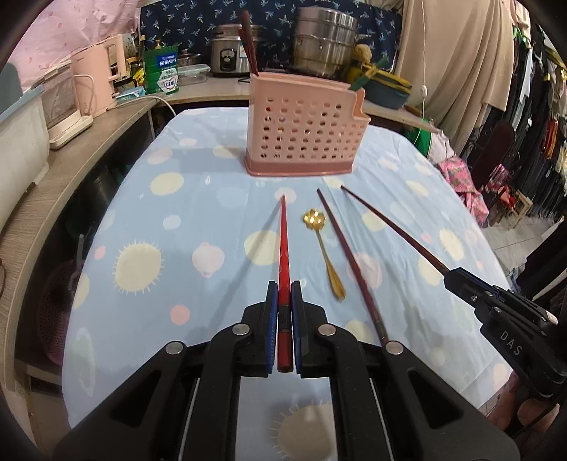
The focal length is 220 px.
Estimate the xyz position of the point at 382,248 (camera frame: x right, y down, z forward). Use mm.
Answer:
(125, 23, 259)

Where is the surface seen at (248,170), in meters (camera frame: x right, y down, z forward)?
(-0.055, -0.090, 0.319)

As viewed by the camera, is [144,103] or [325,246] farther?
[144,103]

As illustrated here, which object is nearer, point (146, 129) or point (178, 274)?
point (178, 274)

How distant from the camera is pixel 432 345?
177 millimetres

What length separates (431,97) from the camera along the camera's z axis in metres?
0.95

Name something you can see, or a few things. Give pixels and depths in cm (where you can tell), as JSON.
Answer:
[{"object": "gold flower-bowl spoon", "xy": [324, 251], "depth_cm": 24.6}, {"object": "pink kettle", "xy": [101, 78]}, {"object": "white box", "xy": [21, 149]}, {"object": "bright red chopstick", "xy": [283, 248]}, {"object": "rice cooker", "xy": [228, 53], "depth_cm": 65.1}, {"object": "pink perforated utensil holder", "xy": [301, 138], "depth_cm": 28.6}]

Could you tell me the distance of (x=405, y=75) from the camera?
0.86 metres

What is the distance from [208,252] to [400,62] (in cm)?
132.8

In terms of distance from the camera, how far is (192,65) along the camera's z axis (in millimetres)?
700

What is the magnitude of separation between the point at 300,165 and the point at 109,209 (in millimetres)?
298

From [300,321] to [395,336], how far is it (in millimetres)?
167

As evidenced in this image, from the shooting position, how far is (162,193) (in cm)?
26.9

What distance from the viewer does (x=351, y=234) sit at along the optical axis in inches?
10.54

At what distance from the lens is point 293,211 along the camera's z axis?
27.9 cm

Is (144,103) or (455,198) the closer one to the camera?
(455,198)

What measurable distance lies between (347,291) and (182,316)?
165mm

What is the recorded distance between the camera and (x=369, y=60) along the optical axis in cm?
75.3
